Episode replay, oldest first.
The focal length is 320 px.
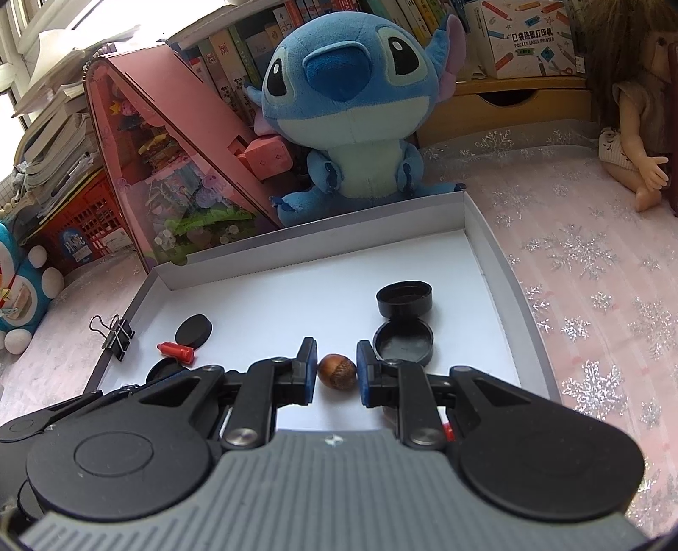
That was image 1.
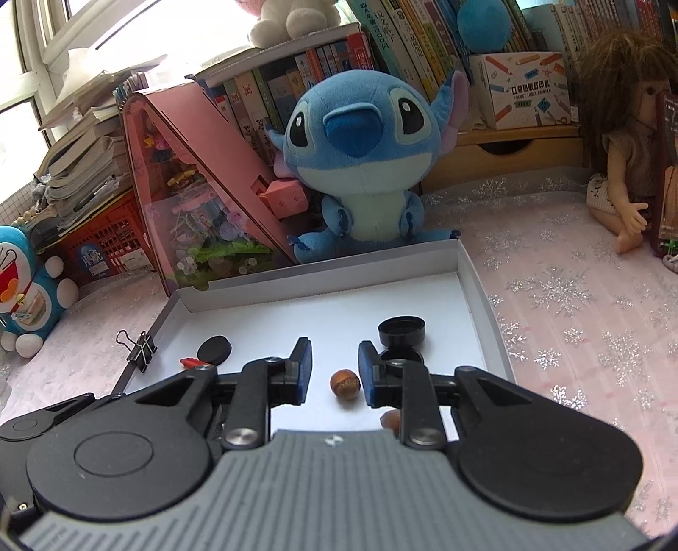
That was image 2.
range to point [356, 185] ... 26.9 cm
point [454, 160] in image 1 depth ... 30.0 cm
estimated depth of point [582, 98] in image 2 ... 24.1 cm
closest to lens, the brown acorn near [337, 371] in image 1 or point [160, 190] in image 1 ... the brown acorn near [337, 371] in image 1
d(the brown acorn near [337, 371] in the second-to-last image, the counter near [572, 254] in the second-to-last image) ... 18.3 cm
